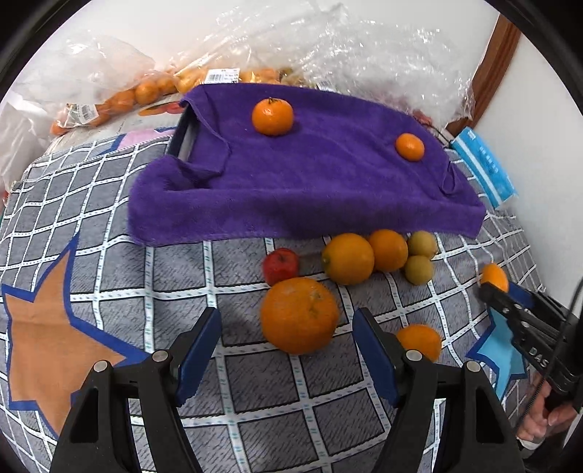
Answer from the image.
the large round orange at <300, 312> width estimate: 4cm.
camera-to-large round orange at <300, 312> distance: 10cm.
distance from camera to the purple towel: 19cm.
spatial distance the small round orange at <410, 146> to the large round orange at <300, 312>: 25cm.
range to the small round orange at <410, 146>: 23cm.
